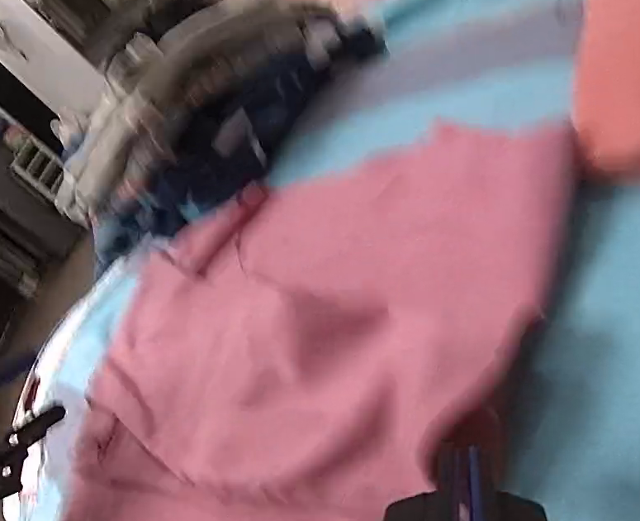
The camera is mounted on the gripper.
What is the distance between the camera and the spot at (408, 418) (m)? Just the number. 0.176
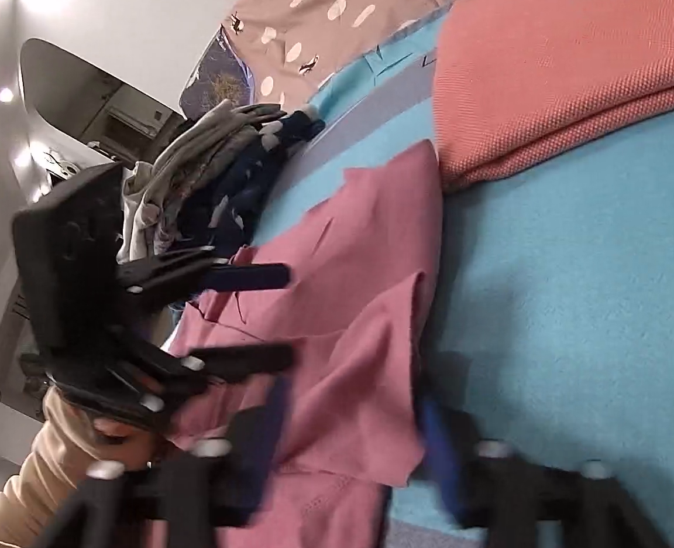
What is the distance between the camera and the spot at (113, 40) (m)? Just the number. 1.302
